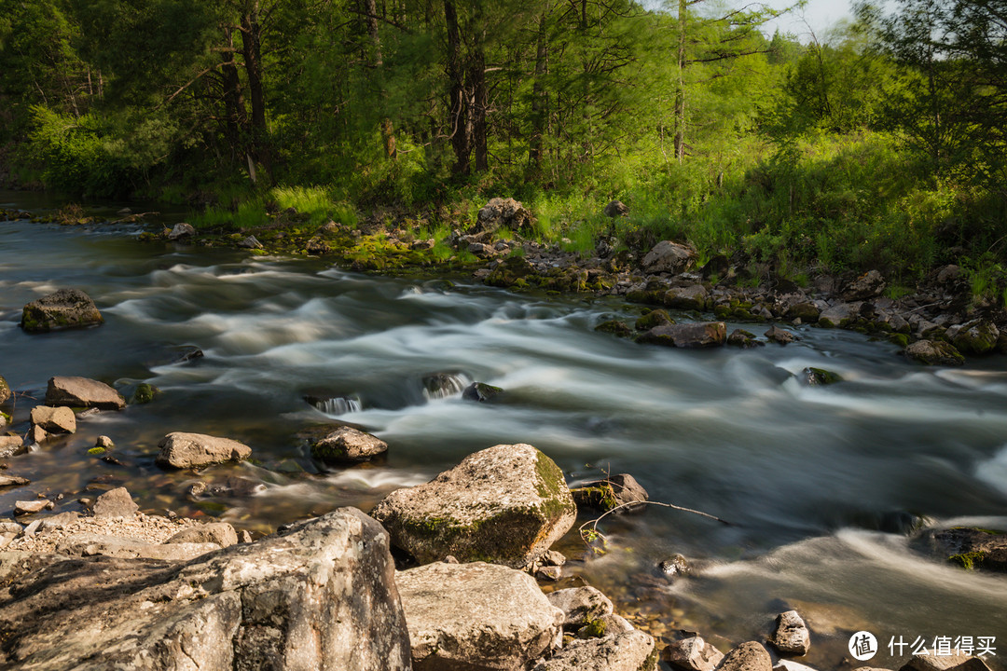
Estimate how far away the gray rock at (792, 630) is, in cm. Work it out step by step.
Edge pixels: (791, 610), (791, 654)
True size ≈ 24.5 cm
Size in pixels = 654 - 610 = 44 px
Focal length ≈ 660 px
Distance = focal length * true size / size in pixels = 660 * 24.5 / 44 = 367.5 cm
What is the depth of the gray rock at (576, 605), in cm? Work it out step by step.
Edge pixels: (563, 625), (612, 603)
True size ≈ 29.3 cm
Size in pixels = sqrt((612 - 563)^2 + (625 - 603)^2) = 54 px
Distance = focal length * true size / size in pixels = 660 * 29.3 / 54 = 358.1 cm
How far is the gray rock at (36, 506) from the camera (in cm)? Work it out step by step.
Edge pixels: (13, 508), (54, 505)
True size ≈ 28.0 cm
Size in pixels = sqrt((54 - 13)^2 + (508 - 505)^2) = 41 px
Distance = focal length * true size / size in pixels = 660 * 28.0 / 41 = 450.7 cm
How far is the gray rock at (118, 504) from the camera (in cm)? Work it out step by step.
Edge pixels: (93, 506), (138, 506)
True size ≈ 31.0 cm
Size in pixels = 138 - 93 = 45 px
Distance = focal length * true size / size in pixels = 660 * 31.0 / 45 = 454.7 cm
